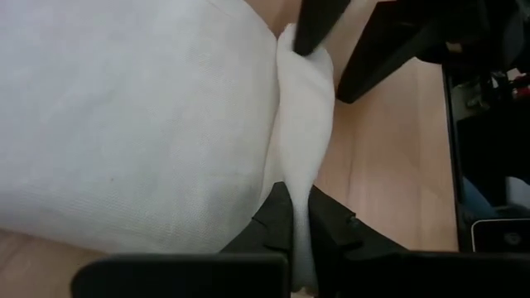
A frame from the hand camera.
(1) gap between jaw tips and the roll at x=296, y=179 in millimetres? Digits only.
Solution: 13
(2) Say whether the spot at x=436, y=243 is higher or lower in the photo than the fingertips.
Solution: lower
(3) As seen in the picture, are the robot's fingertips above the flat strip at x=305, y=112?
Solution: no
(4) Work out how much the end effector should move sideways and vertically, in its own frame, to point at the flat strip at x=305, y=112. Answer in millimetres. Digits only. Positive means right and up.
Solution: +6, +32
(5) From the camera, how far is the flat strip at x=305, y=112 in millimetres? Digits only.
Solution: 116
